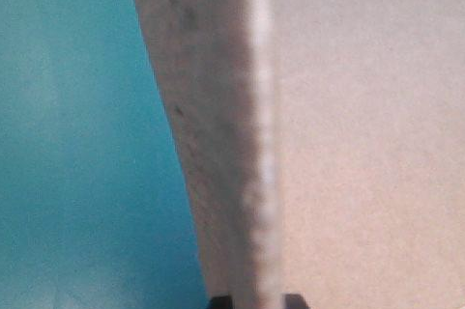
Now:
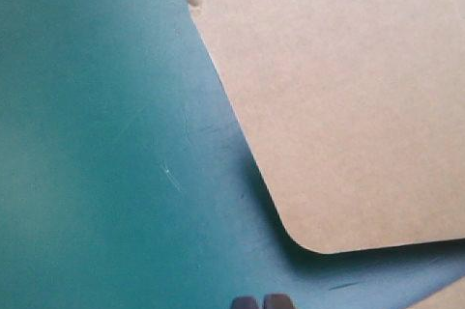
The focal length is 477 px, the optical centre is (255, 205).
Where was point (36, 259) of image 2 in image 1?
out of view
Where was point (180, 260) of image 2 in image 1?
out of view
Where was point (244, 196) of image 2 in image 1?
out of view
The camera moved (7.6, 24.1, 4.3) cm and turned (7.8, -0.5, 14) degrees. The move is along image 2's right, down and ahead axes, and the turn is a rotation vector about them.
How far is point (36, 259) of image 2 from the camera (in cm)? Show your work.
Match in image 1: out of view, so can't triangulate
Depth ≈ 25.0 cm
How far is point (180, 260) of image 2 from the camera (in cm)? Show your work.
Match in image 1: out of view, so can't triangulate
Depth ≈ 25.2 cm
